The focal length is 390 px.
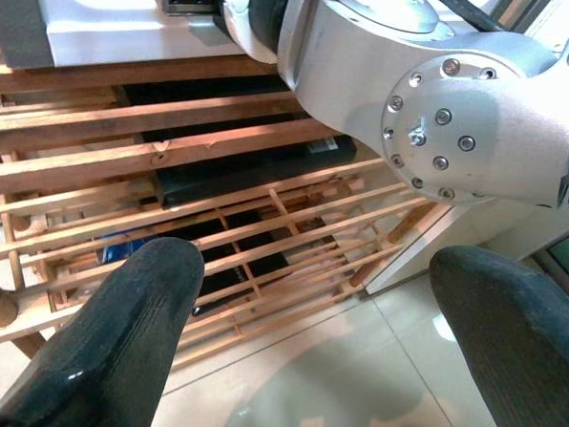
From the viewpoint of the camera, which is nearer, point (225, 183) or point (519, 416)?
point (519, 416)

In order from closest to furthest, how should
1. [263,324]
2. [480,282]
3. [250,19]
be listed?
[480,282] → [250,19] → [263,324]

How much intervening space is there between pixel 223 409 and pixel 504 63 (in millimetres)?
743

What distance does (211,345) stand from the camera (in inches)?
30.02

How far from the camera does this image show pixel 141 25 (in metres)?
0.205

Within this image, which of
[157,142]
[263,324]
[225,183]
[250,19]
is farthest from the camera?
[263,324]

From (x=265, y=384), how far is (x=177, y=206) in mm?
516

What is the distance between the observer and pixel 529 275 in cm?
7.4

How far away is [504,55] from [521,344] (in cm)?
8.9

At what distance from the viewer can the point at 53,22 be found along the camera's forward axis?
0.186 m

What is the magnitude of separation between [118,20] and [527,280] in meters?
0.214

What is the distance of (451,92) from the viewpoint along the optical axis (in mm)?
126

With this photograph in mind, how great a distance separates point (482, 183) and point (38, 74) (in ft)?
0.721

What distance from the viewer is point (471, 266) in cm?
8.6

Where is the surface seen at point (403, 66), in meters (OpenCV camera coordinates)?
(0.041, -0.051, 0.135)

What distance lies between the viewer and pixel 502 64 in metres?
0.116

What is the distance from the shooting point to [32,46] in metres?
0.189

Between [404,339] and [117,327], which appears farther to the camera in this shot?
[404,339]

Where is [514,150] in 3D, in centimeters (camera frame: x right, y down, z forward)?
(7.2, -2.0, 12.1)

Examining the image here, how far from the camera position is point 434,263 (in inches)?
4.03

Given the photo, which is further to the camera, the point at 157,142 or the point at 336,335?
the point at 336,335

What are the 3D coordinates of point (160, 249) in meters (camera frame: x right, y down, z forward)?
(-0.028, 0.008, 0.087)

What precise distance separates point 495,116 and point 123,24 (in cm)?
18.2
